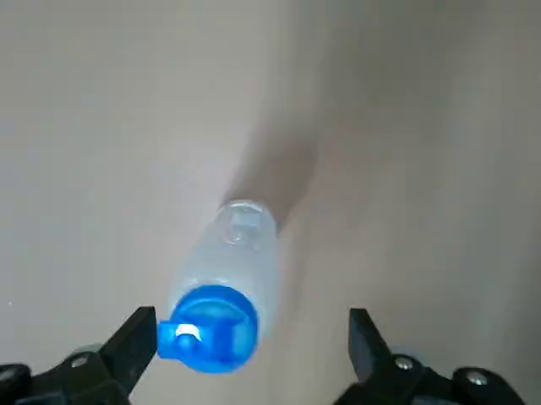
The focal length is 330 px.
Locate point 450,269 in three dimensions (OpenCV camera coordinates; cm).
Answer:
(25.8, 9.1, 47.3)

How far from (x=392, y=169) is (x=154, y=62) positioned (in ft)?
1.10

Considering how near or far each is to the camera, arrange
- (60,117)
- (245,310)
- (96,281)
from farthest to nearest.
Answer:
(96,281) → (60,117) → (245,310)

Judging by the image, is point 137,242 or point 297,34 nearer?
point 297,34

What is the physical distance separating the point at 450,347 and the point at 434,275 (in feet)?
0.42

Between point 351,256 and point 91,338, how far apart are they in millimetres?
411

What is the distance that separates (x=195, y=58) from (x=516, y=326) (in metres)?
0.60

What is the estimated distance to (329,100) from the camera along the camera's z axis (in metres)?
0.42

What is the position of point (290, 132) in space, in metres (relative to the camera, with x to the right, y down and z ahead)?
(0.024, -0.097, 0.427)

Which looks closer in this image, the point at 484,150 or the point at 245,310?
the point at 245,310

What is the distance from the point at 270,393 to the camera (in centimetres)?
52.1

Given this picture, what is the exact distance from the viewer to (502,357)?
19.97 inches

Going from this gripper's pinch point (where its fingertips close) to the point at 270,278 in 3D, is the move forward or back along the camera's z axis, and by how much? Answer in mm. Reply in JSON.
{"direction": "forward", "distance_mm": 134}

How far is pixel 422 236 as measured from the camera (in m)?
0.46

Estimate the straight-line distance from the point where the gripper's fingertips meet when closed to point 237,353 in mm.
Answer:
82

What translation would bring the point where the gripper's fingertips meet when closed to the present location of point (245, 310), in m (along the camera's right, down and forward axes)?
(-0.010, 0.021, 0.068)

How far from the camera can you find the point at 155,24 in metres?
0.40

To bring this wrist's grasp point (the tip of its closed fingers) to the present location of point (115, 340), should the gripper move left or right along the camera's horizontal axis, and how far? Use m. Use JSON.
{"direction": "left", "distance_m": 0.045}

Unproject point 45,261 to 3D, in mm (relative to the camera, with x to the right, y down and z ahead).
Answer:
(-326, 78, 467)

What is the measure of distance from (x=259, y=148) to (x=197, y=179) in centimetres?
9.3

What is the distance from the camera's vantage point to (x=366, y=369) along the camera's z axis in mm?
112

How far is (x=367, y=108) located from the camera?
42.0cm

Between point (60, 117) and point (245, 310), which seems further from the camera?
point (60, 117)

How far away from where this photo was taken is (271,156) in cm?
43.4

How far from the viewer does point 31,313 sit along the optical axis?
1.595 feet

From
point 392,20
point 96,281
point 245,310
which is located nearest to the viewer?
point 245,310

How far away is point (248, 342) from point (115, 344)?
130 millimetres
